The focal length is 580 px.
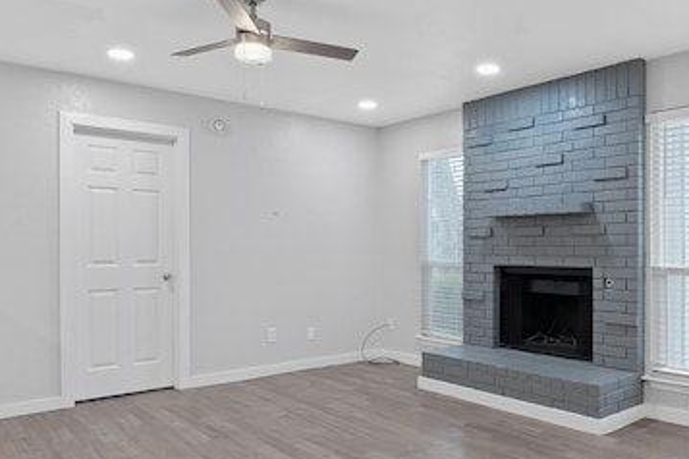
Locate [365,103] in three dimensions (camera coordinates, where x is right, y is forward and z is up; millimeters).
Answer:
(225, 5413, 1157)

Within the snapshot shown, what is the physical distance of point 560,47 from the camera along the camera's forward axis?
12.6ft

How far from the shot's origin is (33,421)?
4217mm

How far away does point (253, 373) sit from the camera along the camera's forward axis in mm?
5444

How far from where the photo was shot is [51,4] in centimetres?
343

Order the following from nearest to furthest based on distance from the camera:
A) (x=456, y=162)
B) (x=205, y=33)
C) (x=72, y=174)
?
(x=205, y=33)
(x=72, y=174)
(x=456, y=162)

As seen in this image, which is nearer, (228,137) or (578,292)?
(578,292)

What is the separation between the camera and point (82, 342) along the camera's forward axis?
4.70 m

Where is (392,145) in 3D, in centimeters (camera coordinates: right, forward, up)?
(55, 630, 90)

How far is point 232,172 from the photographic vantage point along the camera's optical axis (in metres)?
5.45

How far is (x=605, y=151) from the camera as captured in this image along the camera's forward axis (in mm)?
4141

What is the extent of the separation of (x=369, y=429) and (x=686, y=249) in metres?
2.51

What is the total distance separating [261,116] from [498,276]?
269 centimetres

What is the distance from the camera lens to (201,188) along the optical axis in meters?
5.26

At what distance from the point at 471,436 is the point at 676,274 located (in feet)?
6.06

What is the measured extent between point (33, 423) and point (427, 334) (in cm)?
342

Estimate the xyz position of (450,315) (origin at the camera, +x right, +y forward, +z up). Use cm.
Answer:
(107, 560, -86)

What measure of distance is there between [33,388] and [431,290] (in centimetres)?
350

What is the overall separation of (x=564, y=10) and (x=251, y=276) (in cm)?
355

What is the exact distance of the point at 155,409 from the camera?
444 cm

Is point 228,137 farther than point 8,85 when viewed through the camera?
Yes

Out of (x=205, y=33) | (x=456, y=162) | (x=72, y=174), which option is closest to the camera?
(x=205, y=33)

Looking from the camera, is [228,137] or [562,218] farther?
[228,137]
